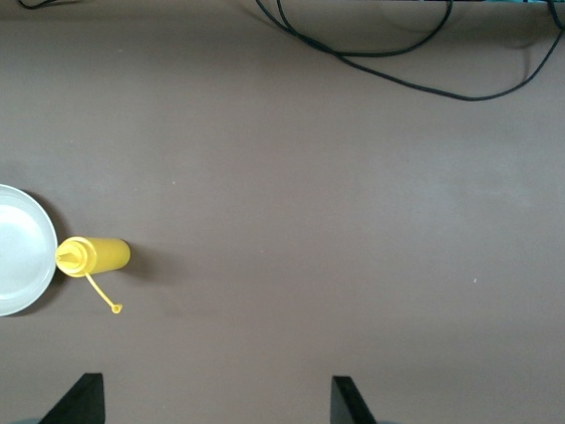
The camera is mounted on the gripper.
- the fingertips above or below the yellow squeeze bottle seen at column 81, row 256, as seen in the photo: Below.
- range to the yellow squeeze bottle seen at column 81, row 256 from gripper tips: 33.7 centimetres.
